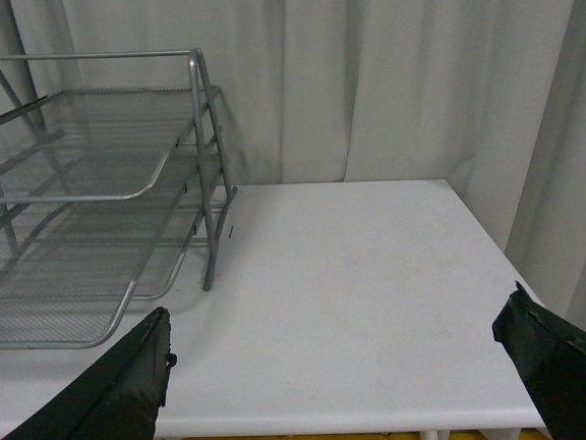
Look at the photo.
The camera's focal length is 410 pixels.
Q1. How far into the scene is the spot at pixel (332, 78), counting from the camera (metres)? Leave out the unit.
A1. 0.629

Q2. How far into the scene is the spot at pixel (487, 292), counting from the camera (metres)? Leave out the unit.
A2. 0.488

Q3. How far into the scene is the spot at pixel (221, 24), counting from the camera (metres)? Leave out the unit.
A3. 0.584

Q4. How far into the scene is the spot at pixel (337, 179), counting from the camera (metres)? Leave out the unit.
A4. 0.731

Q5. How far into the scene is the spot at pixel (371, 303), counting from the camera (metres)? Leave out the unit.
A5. 0.476

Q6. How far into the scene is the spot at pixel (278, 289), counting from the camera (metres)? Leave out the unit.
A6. 0.495

